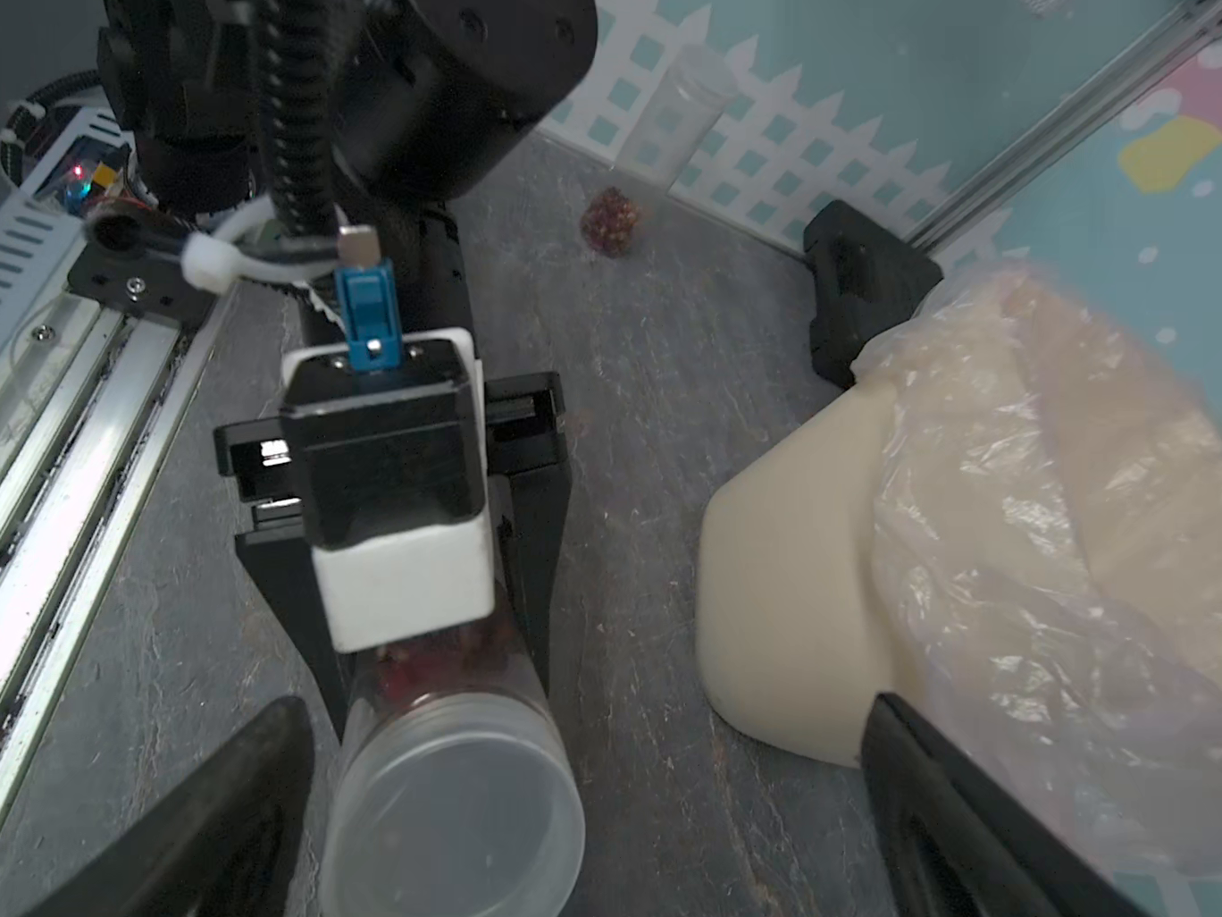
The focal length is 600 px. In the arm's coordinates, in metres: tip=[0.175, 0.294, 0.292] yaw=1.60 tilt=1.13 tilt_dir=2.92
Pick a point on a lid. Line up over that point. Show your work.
Lid: at (456, 819)
Spot straight below the gripper: (503, 768)
Error right in the image ≈ -0.006 m
Error up in the image ≈ -0.008 m
Image right, in the arm's axes = (cos(yaw), sin(yaw)) = (cos(1.60), sin(1.60)) = (-0.029, 1.000)
Image up, in the arm's axes = (-sin(yaw), cos(yaw)) = (-1.000, -0.029)
Move = error right × image right + error up × image up = -0.006 × (-0.029, 1.000) + (-0.008) × (-1.000, -0.029) = (0.008, -0.006) m
Goal = tip + move = (0.175, 0.294) + (0.008, -0.006) = (0.183, 0.288) m
Length of the move = √(0.008² + (-0.006)²) = 0.010 m
Lined up before the move (within 0.02 m)? 0.010 < 0.02, so yes
